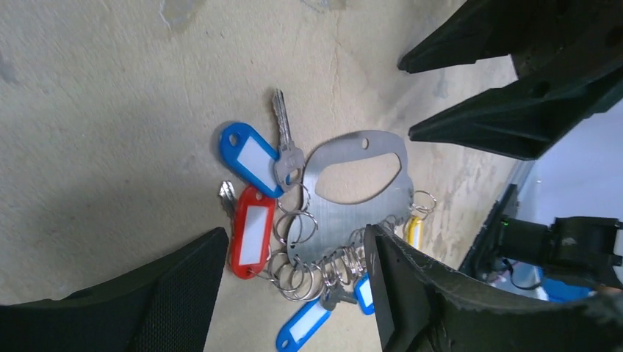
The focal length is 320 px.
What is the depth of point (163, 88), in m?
0.123
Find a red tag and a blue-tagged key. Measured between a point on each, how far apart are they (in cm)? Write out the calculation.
Red tag: pixel (256, 205), depth ≈ 16.1 cm
Blue-tagged key: pixel (250, 155), depth ≈ 15.2 cm
Offset in the image plane ≈ 2.5 cm
Depth offset = 16.1 − 15.2 = 0.9 cm
Total distance = √(offset in the image plane² + depth offset²) = √(2.5² + 0.9²) = 2.7 cm
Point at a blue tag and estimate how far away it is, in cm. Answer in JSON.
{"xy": [362, 300], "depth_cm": 24.8}
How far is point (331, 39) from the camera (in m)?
0.185
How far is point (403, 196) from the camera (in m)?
0.275
